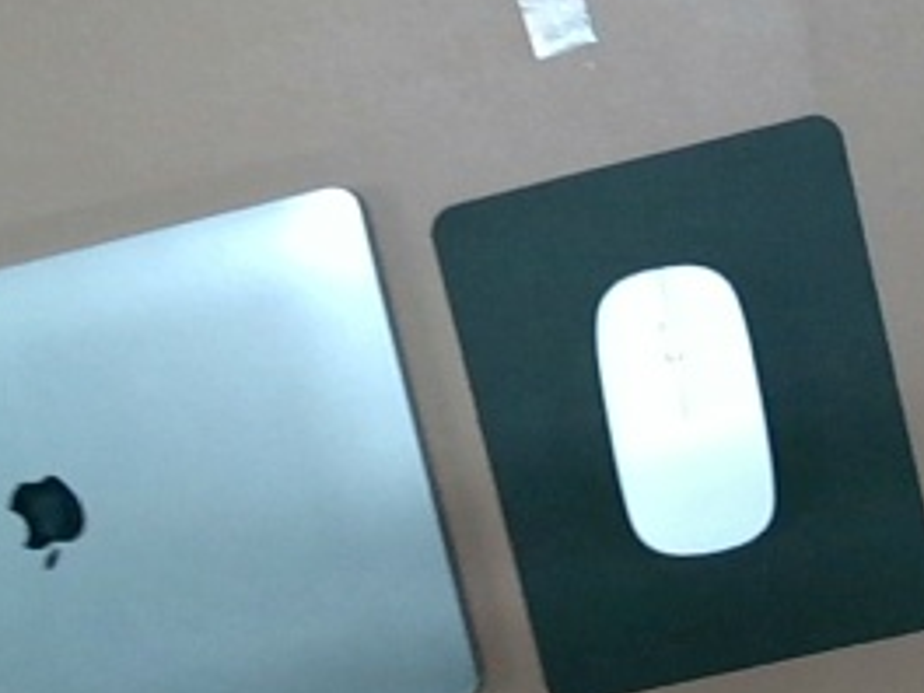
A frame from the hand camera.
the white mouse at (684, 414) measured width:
6 centimeters
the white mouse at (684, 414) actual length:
11 centimeters
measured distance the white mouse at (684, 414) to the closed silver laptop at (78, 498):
25 centimeters
